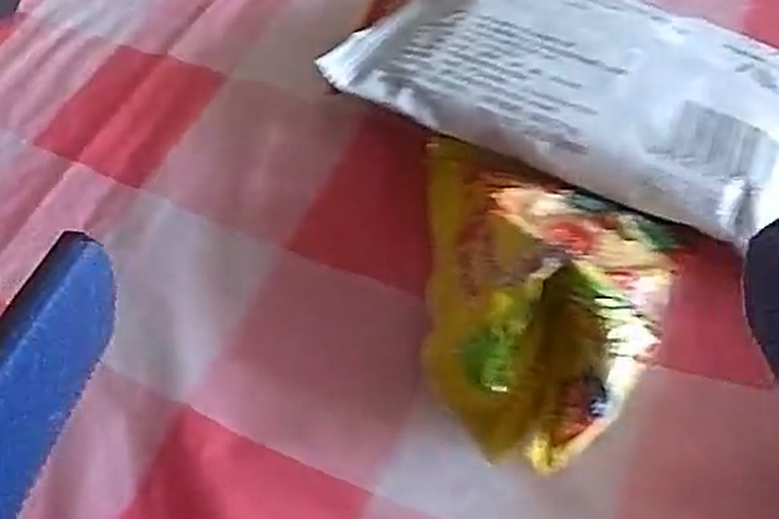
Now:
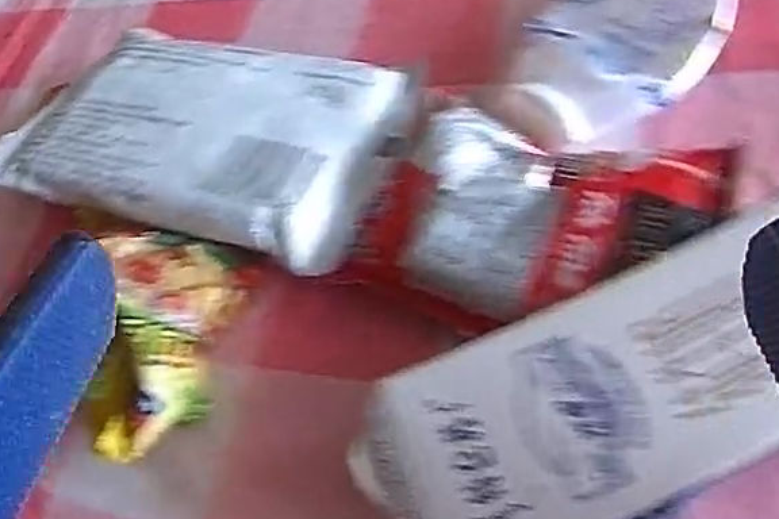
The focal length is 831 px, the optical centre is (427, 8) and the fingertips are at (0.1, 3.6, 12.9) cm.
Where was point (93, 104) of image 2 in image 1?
[492, 23]
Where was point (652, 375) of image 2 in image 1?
out of view
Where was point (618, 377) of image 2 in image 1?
out of view
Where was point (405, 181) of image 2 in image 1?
out of view
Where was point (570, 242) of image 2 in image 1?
out of view
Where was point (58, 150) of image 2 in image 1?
[456, 68]
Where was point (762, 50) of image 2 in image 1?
out of view
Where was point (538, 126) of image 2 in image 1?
out of view
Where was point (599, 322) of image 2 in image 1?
out of view
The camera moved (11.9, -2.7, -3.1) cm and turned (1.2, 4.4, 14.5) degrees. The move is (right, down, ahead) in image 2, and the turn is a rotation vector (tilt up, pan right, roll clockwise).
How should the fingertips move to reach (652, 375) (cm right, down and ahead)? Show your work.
In image 1: out of view, so can't triangulate
Depth ~ 16.5 cm
Right of the camera ~ 5.0 cm
Down from the camera ~ 8.1 cm
From the fingertips = (right, down, depth) - fingertips = (5.0, 8.1, 16.5) - (0.1, 3.6, 12.9) = (4.9, 4.5, 3.6) cm
Would closing now pinch that exact spot? no
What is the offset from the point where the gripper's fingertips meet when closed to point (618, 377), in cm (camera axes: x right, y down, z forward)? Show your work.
In image 1: out of view, so can't triangulate
Depth ~ 16.6 cm
Right of the camera ~ 4.2 cm
Down from the camera ~ 8.1 cm
From the fingertips = (right, down, depth) - fingertips = (4.2, 8.1, 16.6) - (0.1, 3.6, 12.9) = (4.1, 4.5, 3.7) cm
Would closing now pinch that exact spot? no
